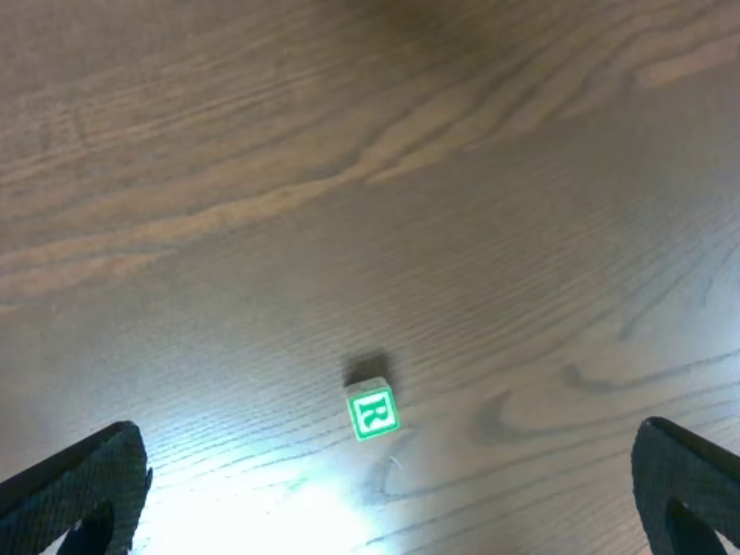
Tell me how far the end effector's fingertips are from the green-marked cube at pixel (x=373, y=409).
Roughly 0.24 meters.

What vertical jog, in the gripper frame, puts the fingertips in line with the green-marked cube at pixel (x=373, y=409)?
Down 0.15 meters.

